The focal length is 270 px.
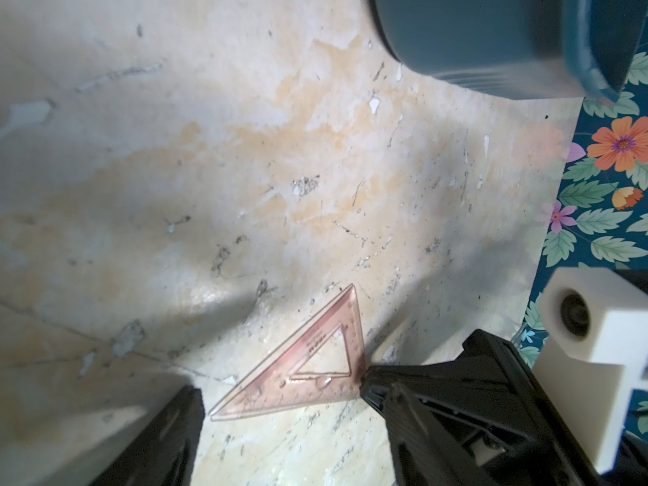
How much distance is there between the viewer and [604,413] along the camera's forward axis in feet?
0.418

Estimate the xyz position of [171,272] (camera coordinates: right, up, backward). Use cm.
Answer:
(-4.7, -0.8, -7.8)

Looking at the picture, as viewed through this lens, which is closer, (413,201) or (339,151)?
(339,151)

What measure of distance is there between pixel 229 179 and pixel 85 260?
0.143 feet

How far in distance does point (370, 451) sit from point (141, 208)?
0.723 ft

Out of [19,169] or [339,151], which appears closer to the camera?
[19,169]

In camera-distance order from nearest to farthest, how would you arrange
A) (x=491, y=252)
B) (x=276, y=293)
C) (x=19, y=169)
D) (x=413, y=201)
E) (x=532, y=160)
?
(x=19, y=169), (x=276, y=293), (x=413, y=201), (x=491, y=252), (x=532, y=160)

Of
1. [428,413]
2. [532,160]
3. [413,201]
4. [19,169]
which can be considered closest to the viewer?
[19,169]

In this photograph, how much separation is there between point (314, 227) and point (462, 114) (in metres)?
0.142

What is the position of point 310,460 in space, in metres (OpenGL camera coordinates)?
(-0.008, -0.115, -0.152)

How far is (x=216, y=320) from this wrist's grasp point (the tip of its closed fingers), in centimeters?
3.9

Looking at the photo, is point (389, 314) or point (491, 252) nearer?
point (389, 314)

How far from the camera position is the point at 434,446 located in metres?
0.076

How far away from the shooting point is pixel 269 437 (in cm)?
12.4

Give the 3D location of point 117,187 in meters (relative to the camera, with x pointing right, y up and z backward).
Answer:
(-0.053, 0.013, -0.065)

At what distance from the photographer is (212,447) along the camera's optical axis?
0.103m

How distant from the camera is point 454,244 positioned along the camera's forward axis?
23.0cm

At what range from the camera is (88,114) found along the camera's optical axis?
2.28 inches

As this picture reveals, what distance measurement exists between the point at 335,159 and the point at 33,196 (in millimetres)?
95

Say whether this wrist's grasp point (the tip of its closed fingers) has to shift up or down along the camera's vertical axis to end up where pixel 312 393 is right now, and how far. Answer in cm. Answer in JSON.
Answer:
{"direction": "down", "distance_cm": 2.2}

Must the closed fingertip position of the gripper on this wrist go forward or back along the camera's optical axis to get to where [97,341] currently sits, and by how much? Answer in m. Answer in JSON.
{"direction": "back", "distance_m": 0.027}

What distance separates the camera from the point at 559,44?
3.42 inches

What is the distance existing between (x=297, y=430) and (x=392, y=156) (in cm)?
14.0

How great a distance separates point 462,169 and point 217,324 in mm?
196

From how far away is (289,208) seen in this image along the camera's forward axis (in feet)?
0.341

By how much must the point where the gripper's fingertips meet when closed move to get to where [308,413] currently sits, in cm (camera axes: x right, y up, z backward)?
(0.0, -3.3, -4.7)

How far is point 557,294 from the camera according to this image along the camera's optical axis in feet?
0.433
